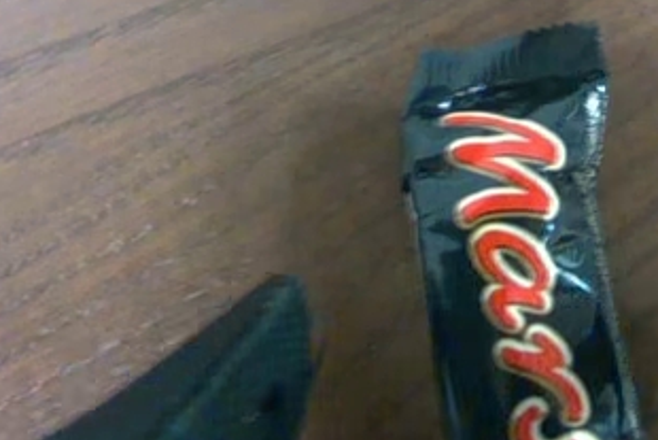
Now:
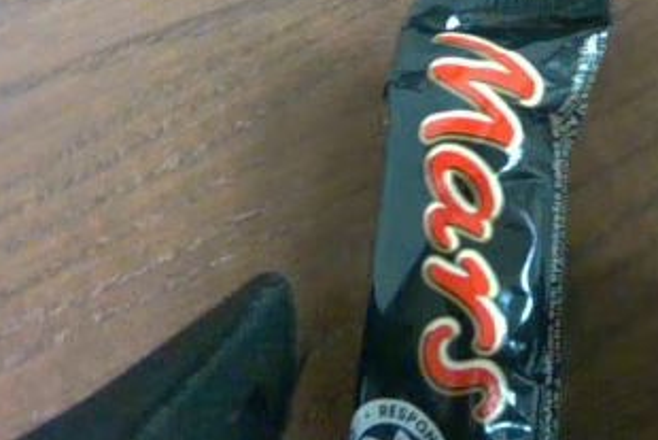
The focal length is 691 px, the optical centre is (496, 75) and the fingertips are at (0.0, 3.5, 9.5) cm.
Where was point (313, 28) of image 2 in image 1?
[256, 101]
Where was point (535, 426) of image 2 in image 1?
out of view
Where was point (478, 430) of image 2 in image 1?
out of view
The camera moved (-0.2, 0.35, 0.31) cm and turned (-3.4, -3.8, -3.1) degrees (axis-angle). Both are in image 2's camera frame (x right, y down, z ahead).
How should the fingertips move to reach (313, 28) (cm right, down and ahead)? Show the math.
Same point in image 1: (256, 101)
Lens distortion: small
With the camera's turn undone = (256, 101) rotated by (3.4, 3.8, 3.1) degrees = (306, 48)
Disparity in y = 48 - 28 = 20 px
Pixels from centre = 48 - 75 = -27 px
Depth = (focal length * move down - pixels from centre * move ahead) / disparity = (691 * 0.35 - (-27) * 0.31) / 20 = (241.85 - (-8.37)) / 20 = 250.22 / 20 = 12.5 cm
Right of the camera = (x - centre x) * depth / focal length = (313 - 496) * 12.5 / 691 = -3.3 cm
Down from the camera = (y - centre y) * depth / focal length = (28 - 75) * 12.5 / 691 = -0.9 cm
From the fingertips = (right, down, depth) - fingertips = (-3.3, -0.9, 12.5) - (0.0, 3.5, 9.5) = (-3.3, -4.4, 3.0) cm
Between the fingers? no
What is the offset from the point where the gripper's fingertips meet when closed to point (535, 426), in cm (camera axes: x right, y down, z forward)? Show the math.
Same point in image 1: out of view, so can't triangulate
Estimated depth ~ 7.9 cm
Right of the camera = (x - centre x) * depth / focal length = (535 - 496) * 7.9 / 691 = 0.4 cm
Down from the camera = (y - centre y) * depth / focal length = (426 - 75) * 7.9 / 691 = 4.0 cm
From the fingertips = (right, down, depth) - fingertips = (0.4, 4.0, 7.9) - (0.0, 3.5, 9.5) = (0.4, 0.5, -1.6) cm
Between the fingers? yes
